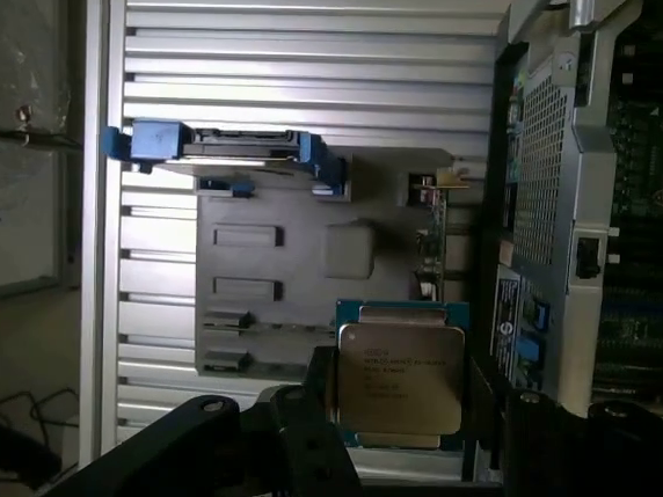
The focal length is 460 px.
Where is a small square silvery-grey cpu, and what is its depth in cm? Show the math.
Pixel: (400, 372)
Opposite edges: (398, 434), (402, 325)
Size in the image = √((402 − 398)² + (434 − 325)²) = 109 px
Real size ≈ 3.3 cm
Depth = focal length × real size ÷ size in the image = 460 × 3.3 ÷ 109 = 13.9 cm
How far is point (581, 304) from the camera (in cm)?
21.7
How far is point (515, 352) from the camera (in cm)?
36.6
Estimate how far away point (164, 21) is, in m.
0.403
